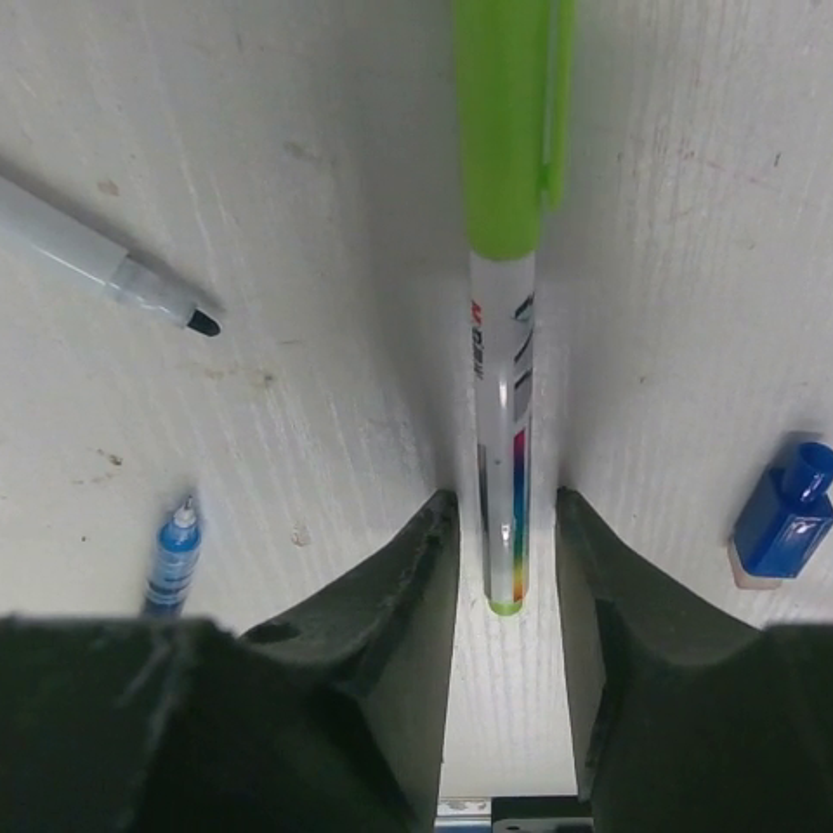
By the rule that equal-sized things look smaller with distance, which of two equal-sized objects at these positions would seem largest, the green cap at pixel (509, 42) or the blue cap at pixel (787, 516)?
The green cap
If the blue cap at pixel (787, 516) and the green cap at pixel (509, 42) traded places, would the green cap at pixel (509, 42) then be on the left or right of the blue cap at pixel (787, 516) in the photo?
Right
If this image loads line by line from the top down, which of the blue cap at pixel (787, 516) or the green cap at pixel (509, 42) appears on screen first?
The green cap
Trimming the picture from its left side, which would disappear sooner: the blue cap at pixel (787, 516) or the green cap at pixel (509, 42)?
The green cap
